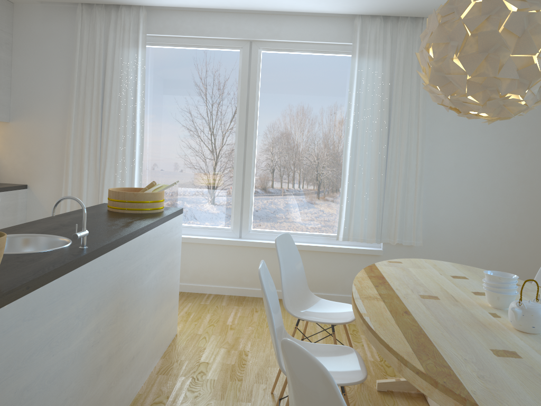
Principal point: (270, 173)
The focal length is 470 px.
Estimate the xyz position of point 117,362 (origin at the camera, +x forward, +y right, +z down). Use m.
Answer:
(2.28, -0.75, 0.92)

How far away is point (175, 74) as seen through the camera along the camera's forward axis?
4.57 meters

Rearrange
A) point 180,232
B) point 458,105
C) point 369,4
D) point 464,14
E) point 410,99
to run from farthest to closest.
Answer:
point 410,99 → point 369,4 → point 180,232 → point 458,105 → point 464,14

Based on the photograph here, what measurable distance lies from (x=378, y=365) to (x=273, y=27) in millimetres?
3036

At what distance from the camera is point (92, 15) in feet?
14.6

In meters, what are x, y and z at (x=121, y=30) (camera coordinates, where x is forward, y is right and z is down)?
(4.42, -1.41, -1.35)

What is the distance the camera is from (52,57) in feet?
14.9

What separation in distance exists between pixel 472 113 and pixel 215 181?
2.89 metres

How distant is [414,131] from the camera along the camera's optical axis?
4326 millimetres

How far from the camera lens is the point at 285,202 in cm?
457

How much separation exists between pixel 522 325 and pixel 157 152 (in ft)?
11.7

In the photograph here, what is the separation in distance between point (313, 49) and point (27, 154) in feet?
9.75

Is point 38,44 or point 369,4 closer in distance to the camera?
point 369,4

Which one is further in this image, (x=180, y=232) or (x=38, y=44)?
(x=38, y=44)

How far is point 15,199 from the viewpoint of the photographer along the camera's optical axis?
4416 millimetres

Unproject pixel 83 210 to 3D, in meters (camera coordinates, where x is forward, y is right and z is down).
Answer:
(1.97, -0.79, 0.16)

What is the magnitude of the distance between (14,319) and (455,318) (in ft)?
5.55

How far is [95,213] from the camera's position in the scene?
2970 millimetres

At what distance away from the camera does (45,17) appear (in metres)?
4.53

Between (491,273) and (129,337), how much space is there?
1856 mm

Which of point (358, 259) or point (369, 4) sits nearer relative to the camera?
point (369, 4)

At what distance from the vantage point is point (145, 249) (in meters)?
2.62

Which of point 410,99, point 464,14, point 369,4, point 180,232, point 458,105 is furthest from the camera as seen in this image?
point 410,99
